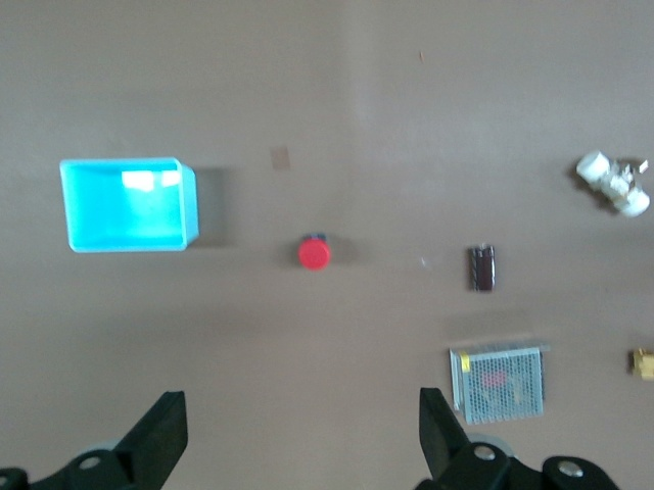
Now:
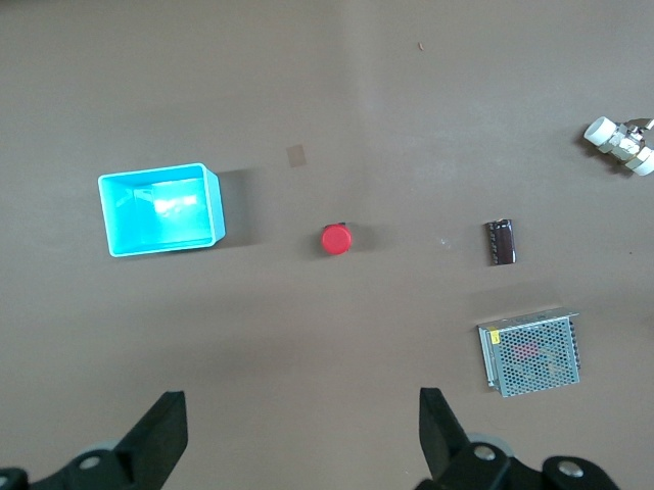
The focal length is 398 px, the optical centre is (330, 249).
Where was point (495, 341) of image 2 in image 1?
[464, 366]
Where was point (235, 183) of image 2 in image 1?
[213, 181]
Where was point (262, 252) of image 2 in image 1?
[235, 256]
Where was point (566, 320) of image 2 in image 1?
[537, 351]
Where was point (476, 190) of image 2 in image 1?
[463, 213]
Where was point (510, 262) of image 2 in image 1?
[488, 289]
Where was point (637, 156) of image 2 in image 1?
[626, 198]
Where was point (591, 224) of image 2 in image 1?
[572, 257]
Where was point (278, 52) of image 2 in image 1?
[270, 45]
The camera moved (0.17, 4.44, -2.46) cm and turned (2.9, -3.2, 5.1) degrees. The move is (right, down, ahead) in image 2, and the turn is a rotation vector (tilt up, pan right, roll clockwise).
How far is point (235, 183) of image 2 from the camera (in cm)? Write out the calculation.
Match in image 1: (213, 181)
Lens distortion: small
Corrected for the turn = (213, 181) rotated by (-2.9, 3.2, -5.1) degrees = (233, 212)
Shift in y = 212 - 183 = 29 px
Pixels from centre = 212 - 249 = -37 px
Depth = (focal length * move down - pixels from centre * move ahead) / shift = (398 * 4.44 - (-37) * (-2.46)) / 29 = (1767.12 - 91.02) / 29 = 1676.1 / 29 = 57.8 cm
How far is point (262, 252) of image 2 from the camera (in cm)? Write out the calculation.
Match in image 1: (235, 256)
Lens distortion: small
Corrected for the turn = (235, 256) rotated by (-2.9, 3.2, -5.1) degrees = (260, 283)
Shift in y = 283 - 252 = 31 px
Pixels from centre = 283 - 249 = 34 px
Depth = (focal length * move down - pixels from centre * move ahead) / shift = (398 * 4.44 - 34 * (-2.46)) / 31 = (1767.12 - (-83.64)) / 31 = 1850.76 / 31 = 59.7 cm
